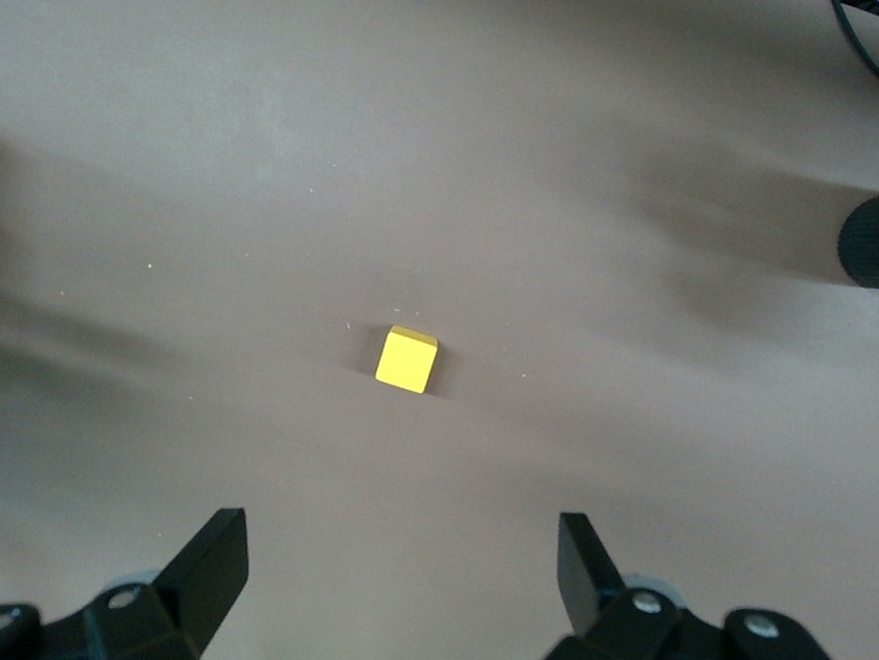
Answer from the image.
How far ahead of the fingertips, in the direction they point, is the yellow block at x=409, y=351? 0.354 metres
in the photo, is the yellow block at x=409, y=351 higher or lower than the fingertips higher
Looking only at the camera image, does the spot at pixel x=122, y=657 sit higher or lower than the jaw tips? lower
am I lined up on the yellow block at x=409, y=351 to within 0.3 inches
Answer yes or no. no
